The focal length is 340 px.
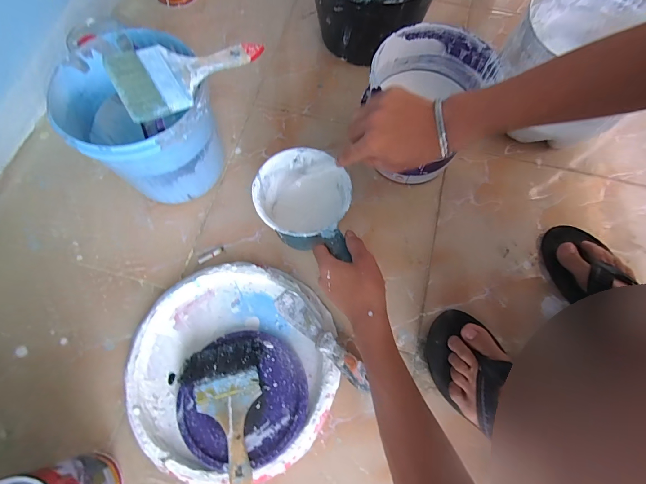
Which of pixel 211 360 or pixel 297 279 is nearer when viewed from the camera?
pixel 211 360

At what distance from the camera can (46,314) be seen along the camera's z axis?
55.1 cm

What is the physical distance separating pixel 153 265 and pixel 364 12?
582mm

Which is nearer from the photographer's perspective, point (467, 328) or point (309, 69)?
point (467, 328)

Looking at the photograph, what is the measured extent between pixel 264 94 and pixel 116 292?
0.47 meters

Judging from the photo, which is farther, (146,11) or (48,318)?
(146,11)

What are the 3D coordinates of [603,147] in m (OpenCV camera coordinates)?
(0.547, -0.183, 0.658)

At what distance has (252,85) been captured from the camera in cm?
71.4

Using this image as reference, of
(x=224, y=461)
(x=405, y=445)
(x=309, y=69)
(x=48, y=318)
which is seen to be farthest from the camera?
(x=309, y=69)

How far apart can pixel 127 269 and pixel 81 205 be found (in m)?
0.16

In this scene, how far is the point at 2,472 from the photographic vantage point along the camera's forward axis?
0.47m

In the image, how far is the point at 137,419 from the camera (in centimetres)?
48.1

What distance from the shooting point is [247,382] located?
48.9cm

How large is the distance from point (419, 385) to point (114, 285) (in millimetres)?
521

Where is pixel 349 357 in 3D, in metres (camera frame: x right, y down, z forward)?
(0.039, 0.170, 0.499)

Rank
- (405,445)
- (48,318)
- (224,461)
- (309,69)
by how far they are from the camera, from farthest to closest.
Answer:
1. (309,69)
2. (48,318)
3. (224,461)
4. (405,445)

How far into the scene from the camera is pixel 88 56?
0.50 meters

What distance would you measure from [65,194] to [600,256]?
3.063 feet

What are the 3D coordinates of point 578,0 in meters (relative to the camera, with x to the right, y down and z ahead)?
(0.461, -0.435, 0.610)

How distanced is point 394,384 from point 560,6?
74.3cm

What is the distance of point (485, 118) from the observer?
35.8 cm

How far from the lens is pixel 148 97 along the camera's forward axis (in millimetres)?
424

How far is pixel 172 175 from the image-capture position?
51.9cm
